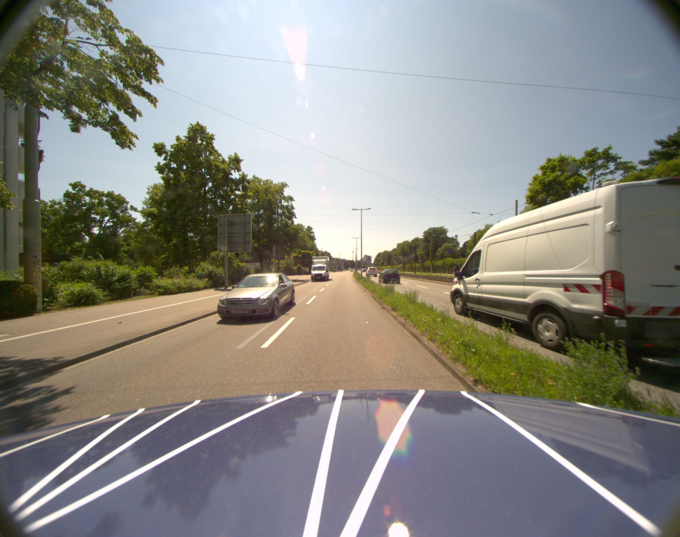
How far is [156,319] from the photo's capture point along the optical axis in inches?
305

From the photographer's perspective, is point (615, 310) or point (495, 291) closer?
point (615, 310)

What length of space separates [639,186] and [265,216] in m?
37.9

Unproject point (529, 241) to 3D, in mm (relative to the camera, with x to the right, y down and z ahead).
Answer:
(3731, -588, 4751)

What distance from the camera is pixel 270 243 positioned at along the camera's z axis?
3098 centimetres

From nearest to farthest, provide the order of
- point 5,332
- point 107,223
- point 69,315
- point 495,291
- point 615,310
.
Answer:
point 615,310, point 495,291, point 5,332, point 69,315, point 107,223

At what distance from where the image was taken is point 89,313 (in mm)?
8544

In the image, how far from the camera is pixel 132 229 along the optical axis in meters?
39.1

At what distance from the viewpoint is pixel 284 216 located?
123 feet

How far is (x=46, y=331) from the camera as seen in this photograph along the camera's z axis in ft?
20.3

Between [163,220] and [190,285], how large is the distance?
13863 millimetres

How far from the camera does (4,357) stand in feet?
14.6

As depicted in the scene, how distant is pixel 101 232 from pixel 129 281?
35.5 metres

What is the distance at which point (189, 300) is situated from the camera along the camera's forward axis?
11900 millimetres

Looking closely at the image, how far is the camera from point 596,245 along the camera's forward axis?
3.45m

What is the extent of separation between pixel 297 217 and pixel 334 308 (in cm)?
3020

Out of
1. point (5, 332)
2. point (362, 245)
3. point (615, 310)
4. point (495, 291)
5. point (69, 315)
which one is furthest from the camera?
point (362, 245)

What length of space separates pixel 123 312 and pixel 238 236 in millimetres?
10454

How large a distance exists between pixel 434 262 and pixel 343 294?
54.3 meters

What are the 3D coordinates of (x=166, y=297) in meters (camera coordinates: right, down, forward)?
(-9.38, 1.42, 12.85)

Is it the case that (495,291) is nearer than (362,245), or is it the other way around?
(495,291)

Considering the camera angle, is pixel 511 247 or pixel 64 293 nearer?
pixel 511 247

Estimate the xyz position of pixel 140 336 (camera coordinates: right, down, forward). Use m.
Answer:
(-4.96, 1.62, 5.89)
